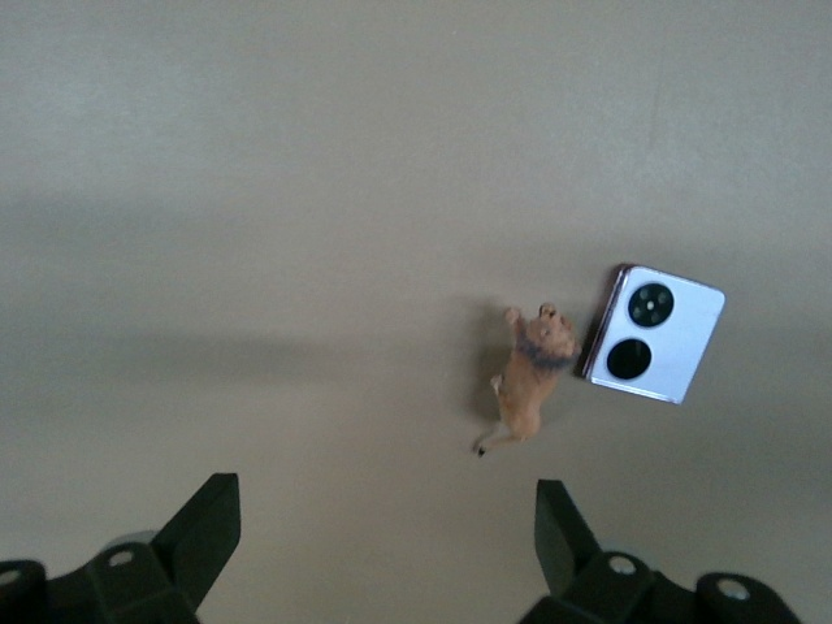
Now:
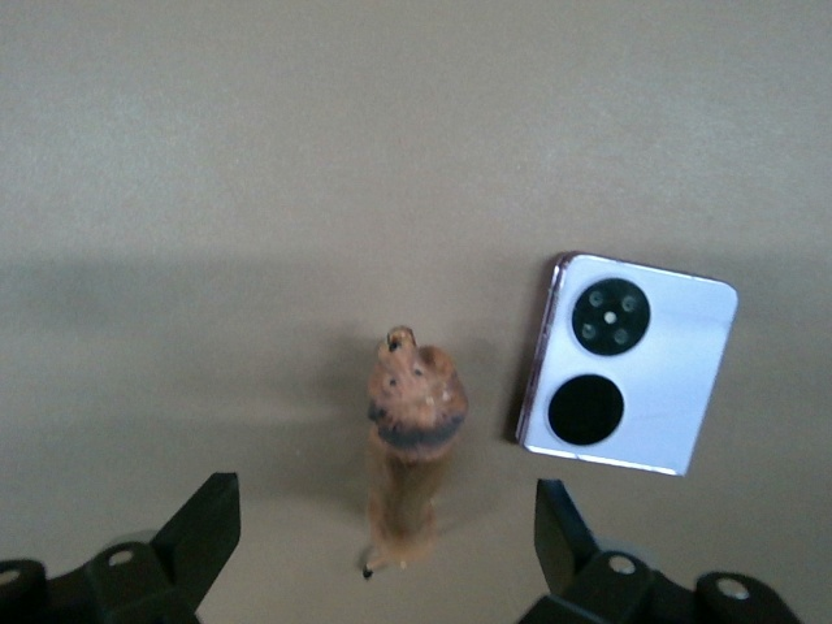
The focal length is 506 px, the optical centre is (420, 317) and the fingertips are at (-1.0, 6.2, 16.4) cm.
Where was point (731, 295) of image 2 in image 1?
[721, 298]
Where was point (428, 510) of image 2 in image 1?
[537, 411]
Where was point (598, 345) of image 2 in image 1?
[641, 321]
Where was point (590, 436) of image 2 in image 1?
[629, 374]
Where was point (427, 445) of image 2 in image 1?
[557, 368]
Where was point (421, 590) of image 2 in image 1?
[511, 467]
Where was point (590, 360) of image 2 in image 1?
[635, 330]
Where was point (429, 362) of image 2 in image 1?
[563, 323]
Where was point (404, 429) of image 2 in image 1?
[555, 358]
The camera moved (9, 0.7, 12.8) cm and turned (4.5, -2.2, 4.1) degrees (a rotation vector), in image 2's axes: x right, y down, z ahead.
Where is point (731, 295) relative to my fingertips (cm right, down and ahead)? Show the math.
Match in image 1: (721, 298)
Lens distortion: small
Corrected for the turn = (721, 298) rotated by (-4.5, 2.2, -4.1) degrees = (747, 315)
Disparity in y = 315 − 295 = 20 px
Pixels from centre = 315 − 317 = -2 px
Depth = (focal length × move down − pixels from centre × move ahead) / disparity = (506 × 0.7 − (-2) × 12.8) / 20 = (354.2 − (-25.6)) / 20 = 379.8 / 20 = 19.0 cm
Right of the camera = (x − centre x) × depth / focal length = (731 − 420) × 19.0 / 506 = 11.7 cm
Down from the camera = (y − centre y) × depth / focal length = (295 − 317) × 19.0 / 506 = -0.8 cm
Offset = (right, down, depth) − fingertips = (11.7, -0.8, 19.0) − (-1.0, 6.2, 16.4) = (12.7, -7.0, 2.6) cm
Between the fingers? no
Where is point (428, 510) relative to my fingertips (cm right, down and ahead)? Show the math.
Match in image 1: (537, 411)
Lens distortion: small
Corrected for the turn = (537, 411) rotated by (-4.5, 2.2, -4.1) degrees = (568, 444)
Disparity in x = 568 − 428 = 140 px
Pixels from centre = 568 − 420 = 148 px
Depth = (focal length × move right − pixels from centre × move ahead) / disparity = (506 × 9 − 148 × 12.8) / 140 = (4554 − 1894.4) / 140 = 2659.6 / 140 = 19.0 cm
Right of the camera = (x − centre x) × depth / focal length = (428 − 420) × 19.0 / 506 = 0.3 cm
Down from the camera = (y − centre y) × depth / focal length = (510 − 317) × 19.0 / 506 = 7.2 cm
Offset = (right, down, depth) − fingertips = (0.3, 7.2, 19.0) − (-1.0, 6.2, 16.4) = (1.3, 1.0, 2.6) cm
Between the fingers? no
